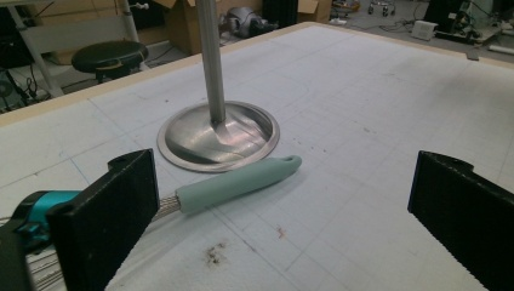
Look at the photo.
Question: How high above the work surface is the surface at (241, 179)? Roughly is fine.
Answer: 2 cm

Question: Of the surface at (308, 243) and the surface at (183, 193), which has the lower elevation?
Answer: The surface at (308, 243)

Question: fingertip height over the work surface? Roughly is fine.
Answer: 11 cm

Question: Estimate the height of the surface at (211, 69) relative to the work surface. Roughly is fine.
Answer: 8 cm

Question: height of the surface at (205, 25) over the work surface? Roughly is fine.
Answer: 13 cm

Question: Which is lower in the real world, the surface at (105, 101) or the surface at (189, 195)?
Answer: The surface at (105, 101)

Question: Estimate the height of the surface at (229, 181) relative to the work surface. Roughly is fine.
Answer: 2 cm

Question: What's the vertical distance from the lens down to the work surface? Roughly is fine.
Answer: 19 cm

